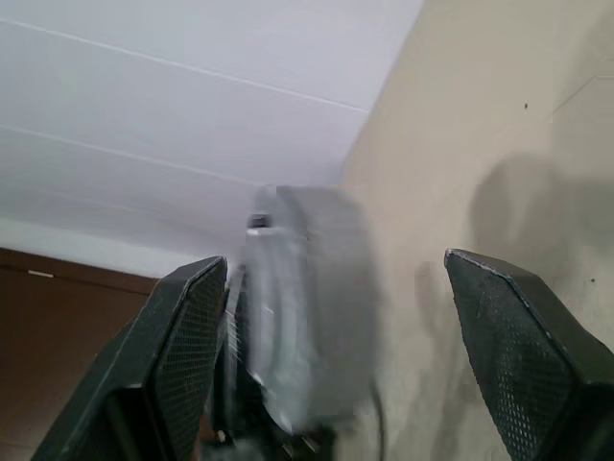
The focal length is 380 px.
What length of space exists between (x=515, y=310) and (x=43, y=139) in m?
1.034

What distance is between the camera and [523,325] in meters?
0.068

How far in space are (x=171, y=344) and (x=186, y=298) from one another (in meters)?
0.011

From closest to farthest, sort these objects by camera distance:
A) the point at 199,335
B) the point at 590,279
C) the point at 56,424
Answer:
the point at 56,424
the point at 199,335
the point at 590,279

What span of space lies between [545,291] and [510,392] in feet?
0.068

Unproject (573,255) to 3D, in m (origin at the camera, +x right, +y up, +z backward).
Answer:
(0.111, -0.010, -0.154)

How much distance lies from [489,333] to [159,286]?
2.77 inches

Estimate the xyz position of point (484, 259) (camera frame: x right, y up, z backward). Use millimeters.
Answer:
(42, -7, -88)

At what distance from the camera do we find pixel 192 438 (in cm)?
7.4

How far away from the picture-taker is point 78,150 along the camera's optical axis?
0.864m

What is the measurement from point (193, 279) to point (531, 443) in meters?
0.071

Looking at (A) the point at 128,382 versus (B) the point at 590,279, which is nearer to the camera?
(A) the point at 128,382

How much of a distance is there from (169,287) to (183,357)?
1.5 centimetres

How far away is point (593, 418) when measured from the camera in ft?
0.187

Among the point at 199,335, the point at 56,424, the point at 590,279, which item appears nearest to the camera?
the point at 56,424

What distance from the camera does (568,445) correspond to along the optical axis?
0.197 ft

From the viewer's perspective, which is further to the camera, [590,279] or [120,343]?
[590,279]

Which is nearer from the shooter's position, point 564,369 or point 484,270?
point 564,369

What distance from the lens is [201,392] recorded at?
0.263 ft

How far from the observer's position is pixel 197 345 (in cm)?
7.7

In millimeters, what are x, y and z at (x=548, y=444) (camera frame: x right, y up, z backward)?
(41, -36, -63)

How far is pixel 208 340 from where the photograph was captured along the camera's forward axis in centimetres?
8.7

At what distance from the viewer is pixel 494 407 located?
0.079m
